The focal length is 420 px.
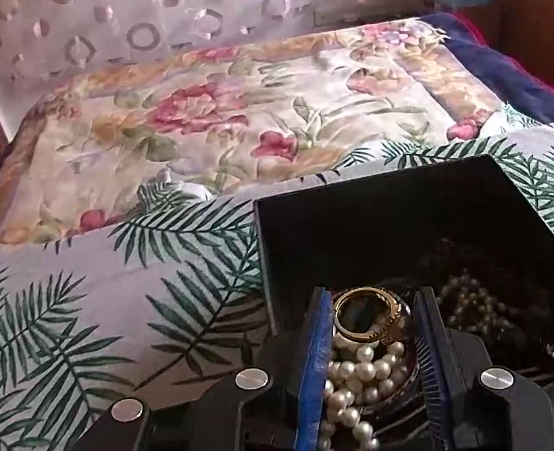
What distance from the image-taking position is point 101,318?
0.238 m

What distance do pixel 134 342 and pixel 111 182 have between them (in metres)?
0.670

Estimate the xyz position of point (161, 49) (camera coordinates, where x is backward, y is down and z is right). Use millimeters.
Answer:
(-1832, -818, -595)

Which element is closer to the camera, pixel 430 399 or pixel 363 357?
pixel 430 399

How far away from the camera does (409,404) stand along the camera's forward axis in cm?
16.0

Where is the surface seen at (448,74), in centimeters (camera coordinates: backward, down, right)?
(-95.6, -39.2, 43.3)

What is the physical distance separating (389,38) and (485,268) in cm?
115.4

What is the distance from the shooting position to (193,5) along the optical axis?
171.5 centimetres

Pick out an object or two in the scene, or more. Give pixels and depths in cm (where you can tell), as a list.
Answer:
- pearl strand (358, 378)
- palm-print cloth (104, 317): 23.8 cm
- black box (375, 202): 20.3 cm

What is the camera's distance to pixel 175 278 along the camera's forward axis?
250 millimetres

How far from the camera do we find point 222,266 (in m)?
0.252

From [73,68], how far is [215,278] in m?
1.991

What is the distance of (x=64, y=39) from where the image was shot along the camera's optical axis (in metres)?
1.676

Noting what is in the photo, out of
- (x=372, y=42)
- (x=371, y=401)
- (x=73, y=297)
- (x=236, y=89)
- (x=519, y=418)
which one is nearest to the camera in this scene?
(x=519, y=418)

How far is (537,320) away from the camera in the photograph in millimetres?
157

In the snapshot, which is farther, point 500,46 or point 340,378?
point 500,46

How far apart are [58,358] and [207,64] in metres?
1.124

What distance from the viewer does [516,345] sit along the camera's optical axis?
0.154 m
